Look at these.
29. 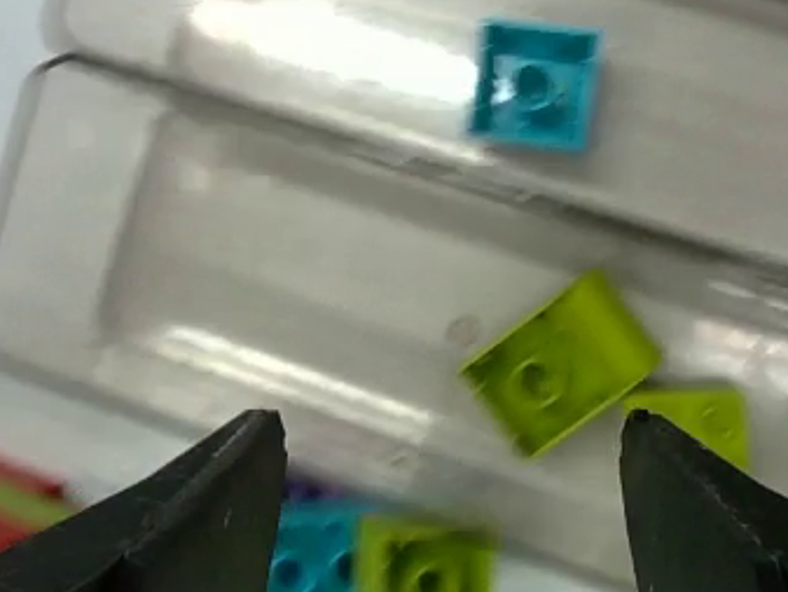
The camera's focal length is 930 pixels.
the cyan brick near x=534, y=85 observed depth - 243 mm
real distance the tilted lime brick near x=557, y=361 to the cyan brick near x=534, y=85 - 73 mm
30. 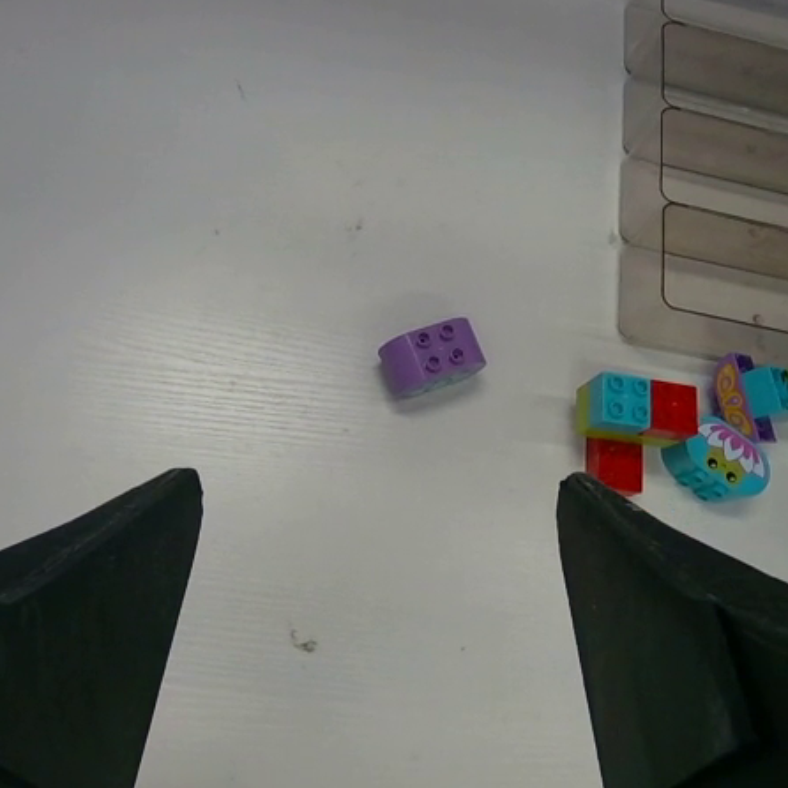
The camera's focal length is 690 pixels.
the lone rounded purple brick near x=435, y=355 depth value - 415 mm
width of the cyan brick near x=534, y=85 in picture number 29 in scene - 32 mm
